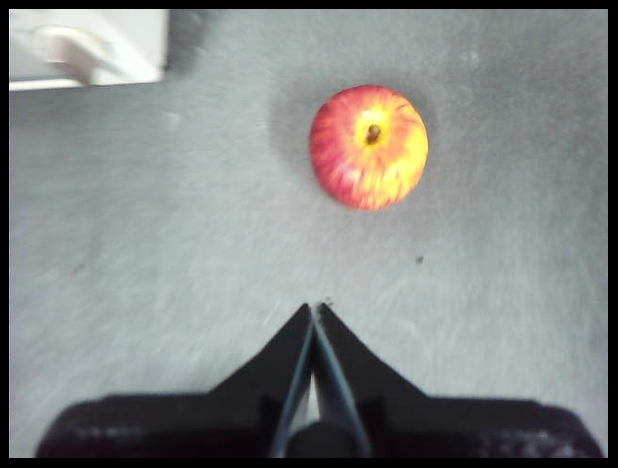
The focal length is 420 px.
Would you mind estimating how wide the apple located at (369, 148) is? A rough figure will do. 69 millimeters
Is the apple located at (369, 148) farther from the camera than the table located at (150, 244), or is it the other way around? the table
